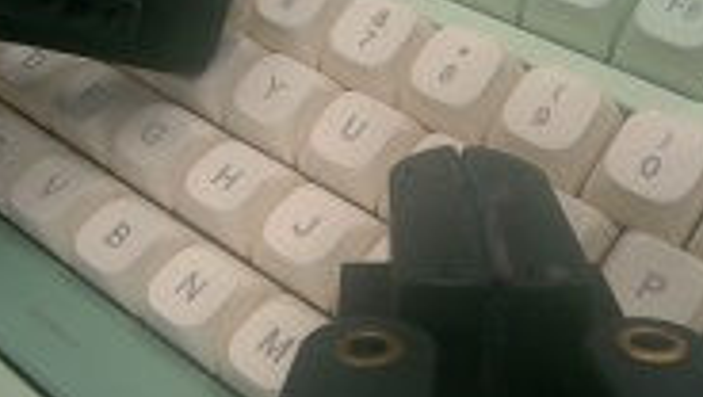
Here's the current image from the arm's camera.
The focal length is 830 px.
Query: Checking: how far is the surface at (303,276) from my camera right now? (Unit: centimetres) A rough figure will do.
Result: Roughly 13 cm.
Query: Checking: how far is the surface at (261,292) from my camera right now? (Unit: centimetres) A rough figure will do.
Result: Roughly 13 cm.
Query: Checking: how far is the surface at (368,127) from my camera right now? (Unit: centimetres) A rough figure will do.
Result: Roughly 15 cm.
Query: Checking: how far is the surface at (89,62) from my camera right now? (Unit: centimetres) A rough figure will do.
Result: Roughly 17 cm.
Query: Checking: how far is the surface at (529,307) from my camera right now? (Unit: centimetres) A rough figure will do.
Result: Roughly 8 cm.
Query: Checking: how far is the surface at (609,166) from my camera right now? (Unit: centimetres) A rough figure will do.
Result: Roughly 13 cm.
